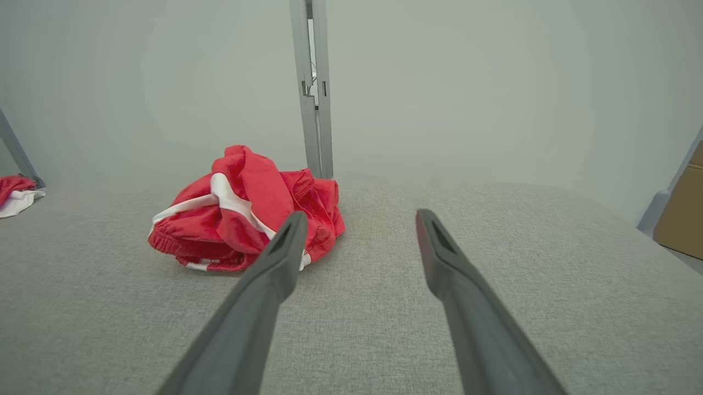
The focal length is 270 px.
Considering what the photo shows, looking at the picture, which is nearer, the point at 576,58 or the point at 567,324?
the point at 567,324

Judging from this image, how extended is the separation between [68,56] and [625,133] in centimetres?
149.0

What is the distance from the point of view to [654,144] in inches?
26.64

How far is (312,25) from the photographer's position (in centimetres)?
62.6

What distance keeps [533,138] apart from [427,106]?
0.29 meters

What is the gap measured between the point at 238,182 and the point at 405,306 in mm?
197

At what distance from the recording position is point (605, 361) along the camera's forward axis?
7.76 inches

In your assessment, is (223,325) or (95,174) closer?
(223,325)

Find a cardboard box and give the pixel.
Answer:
[684, 208]

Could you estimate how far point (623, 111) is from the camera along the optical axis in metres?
0.65

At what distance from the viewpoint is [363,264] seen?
0.28m

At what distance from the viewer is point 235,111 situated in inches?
28.80

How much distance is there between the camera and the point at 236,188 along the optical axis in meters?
0.26

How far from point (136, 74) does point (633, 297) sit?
1050 mm

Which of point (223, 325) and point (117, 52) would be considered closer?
point (223, 325)

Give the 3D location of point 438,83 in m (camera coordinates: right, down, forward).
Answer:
(0.213, -0.279, 0.658)

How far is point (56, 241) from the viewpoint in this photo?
32.3 cm

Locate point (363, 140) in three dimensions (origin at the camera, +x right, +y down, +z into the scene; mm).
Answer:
(34, -154, 743)
